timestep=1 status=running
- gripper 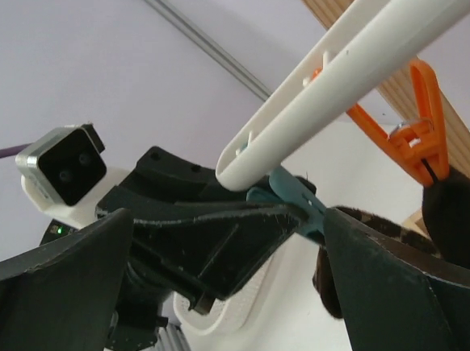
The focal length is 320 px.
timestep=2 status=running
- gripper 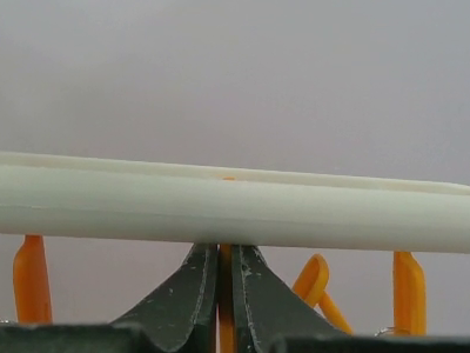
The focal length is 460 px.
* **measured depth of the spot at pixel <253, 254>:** 4.8in
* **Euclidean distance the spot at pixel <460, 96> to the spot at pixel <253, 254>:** 10.3in
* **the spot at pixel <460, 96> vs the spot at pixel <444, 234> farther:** the spot at pixel <460, 96>
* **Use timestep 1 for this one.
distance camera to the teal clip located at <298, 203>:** 6.3in
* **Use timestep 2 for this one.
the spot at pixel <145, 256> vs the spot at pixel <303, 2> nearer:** the spot at pixel <303, 2>
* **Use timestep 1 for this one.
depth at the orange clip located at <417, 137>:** 5.5in
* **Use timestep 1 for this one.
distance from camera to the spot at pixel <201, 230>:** 7.1in
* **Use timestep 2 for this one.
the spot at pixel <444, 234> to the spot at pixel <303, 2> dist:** 9.2in
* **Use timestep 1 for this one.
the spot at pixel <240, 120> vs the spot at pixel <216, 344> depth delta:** 7.0in
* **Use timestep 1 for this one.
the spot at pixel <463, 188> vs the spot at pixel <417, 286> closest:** the spot at pixel <417, 286>
